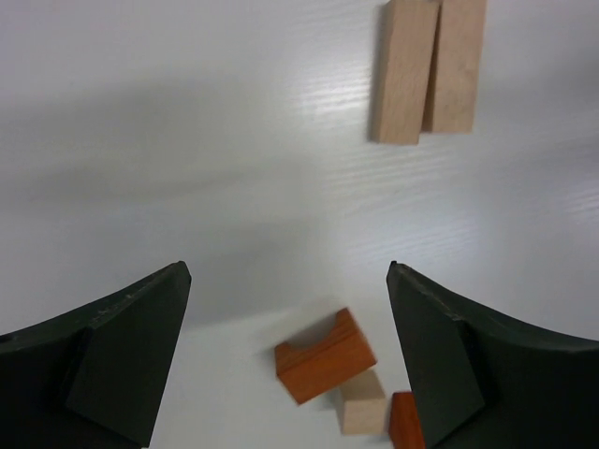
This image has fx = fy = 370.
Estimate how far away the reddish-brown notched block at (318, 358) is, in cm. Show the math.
Physical size ≈ 5.9 cm
Opposite edges: (280, 380), (362, 335)
Size in the image = √((362 - 280)² + (380 - 335)²) = 94 px
Distance = focal length × physical size / size in the image = 370 × 5.9 / 94 = 23.2 cm
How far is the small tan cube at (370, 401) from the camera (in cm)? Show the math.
Physical size ≈ 3.0 cm
Opposite edges: (342, 403), (387, 401)
Size in the image = √((387 - 342)² + (403 - 401)²) = 45 px
Distance = focal length × physical size / size in the image = 370 × 3.0 / 45 = 24.7 cm
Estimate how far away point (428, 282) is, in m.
0.114
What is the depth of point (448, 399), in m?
0.089
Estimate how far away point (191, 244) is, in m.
0.225
